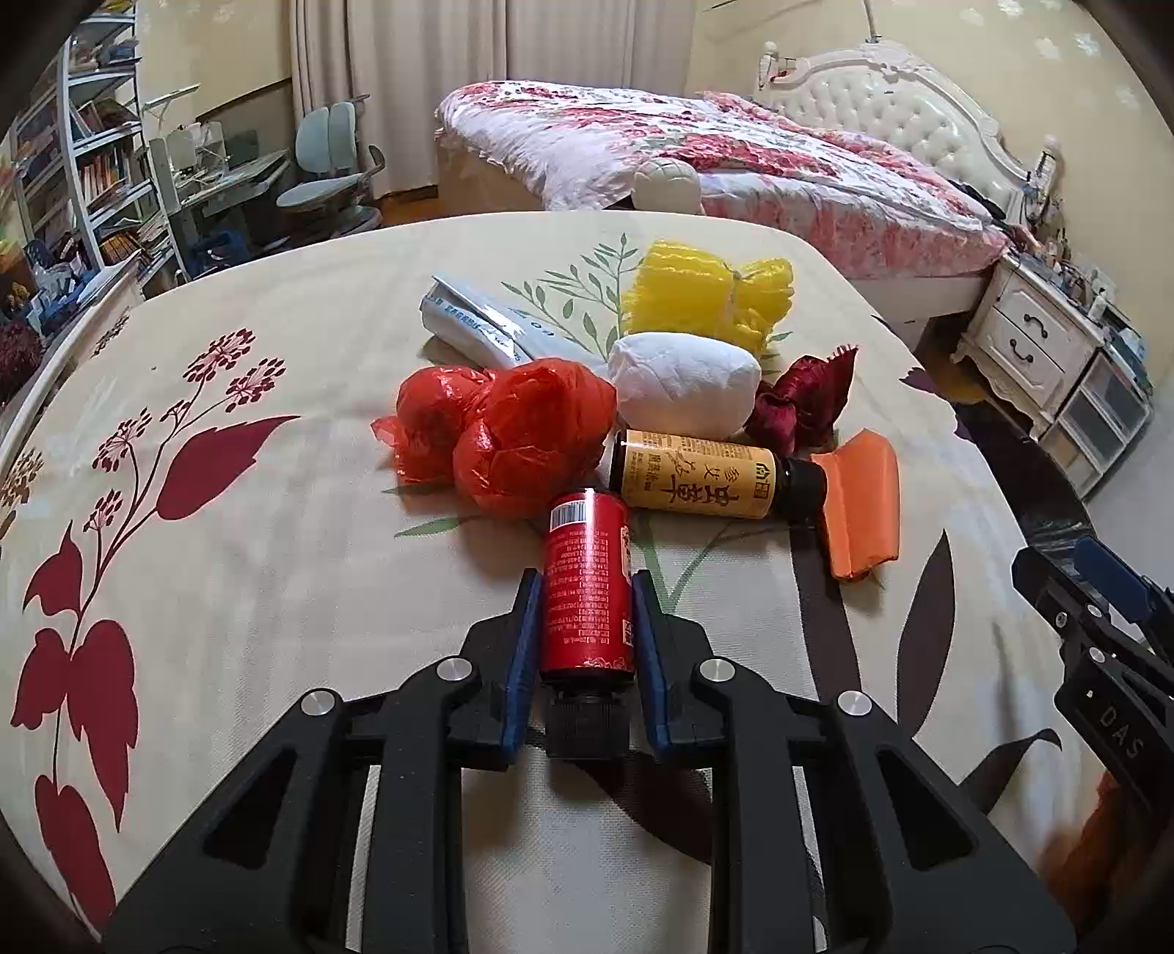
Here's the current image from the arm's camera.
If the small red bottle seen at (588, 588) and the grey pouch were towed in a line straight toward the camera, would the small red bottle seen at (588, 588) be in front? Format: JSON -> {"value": "yes"}
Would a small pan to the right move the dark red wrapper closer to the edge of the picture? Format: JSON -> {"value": "no"}
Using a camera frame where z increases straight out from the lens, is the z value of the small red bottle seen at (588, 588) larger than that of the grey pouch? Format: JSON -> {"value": "no"}
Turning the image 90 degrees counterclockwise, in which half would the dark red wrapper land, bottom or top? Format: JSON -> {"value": "top"}
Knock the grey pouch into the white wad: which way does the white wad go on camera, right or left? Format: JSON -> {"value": "right"}
